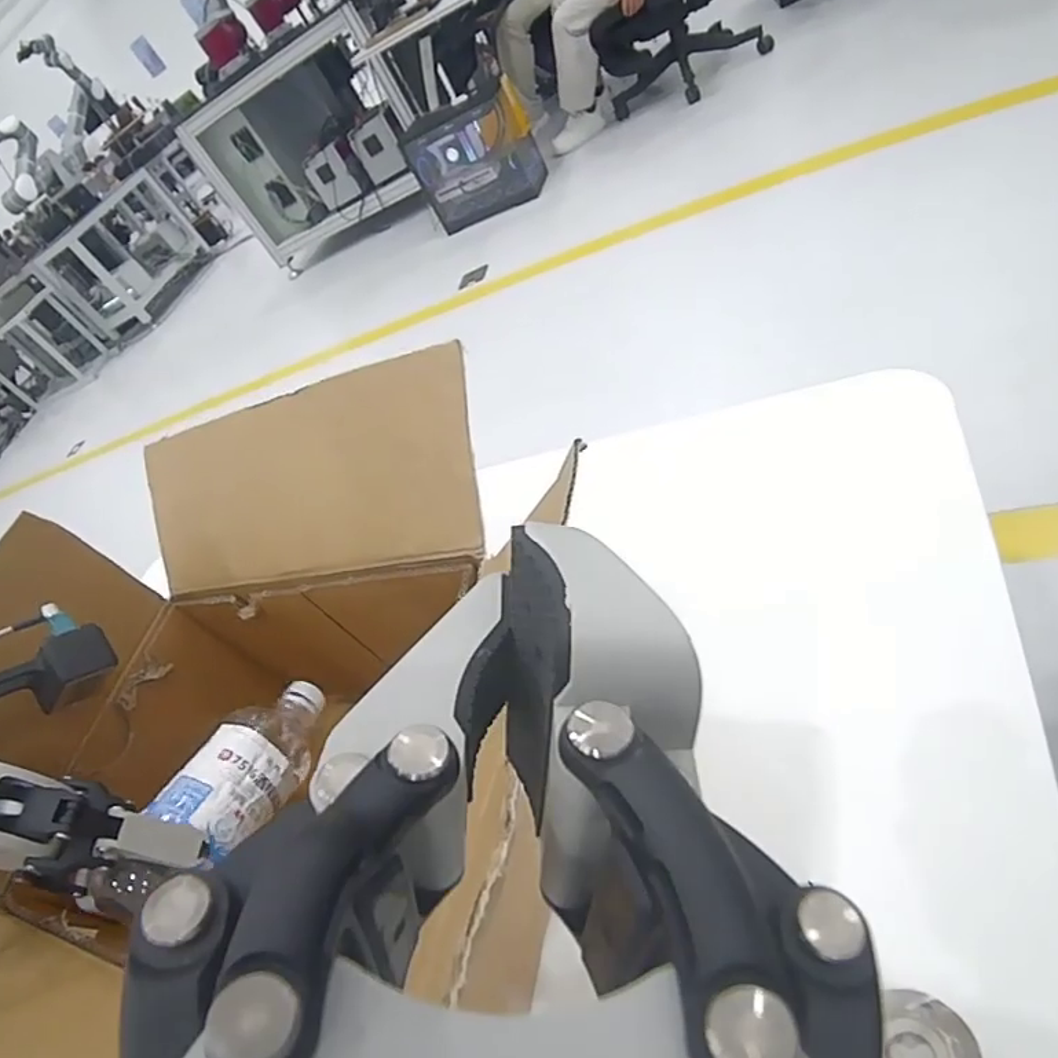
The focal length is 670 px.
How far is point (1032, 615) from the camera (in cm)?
93.1
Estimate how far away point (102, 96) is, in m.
4.430
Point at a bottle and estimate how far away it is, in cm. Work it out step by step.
Position in the image: (252, 762)
Endpoints: (195, 828), (317, 689)
Size in the image = √((317 - 195)² + (828 - 689)²) = 185 px
True size ≈ 11.7 cm
Distance from the camera = focal length × true size / size in the image = 670 × 11.7 / 185 = 42.4 cm
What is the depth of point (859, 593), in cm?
41.5
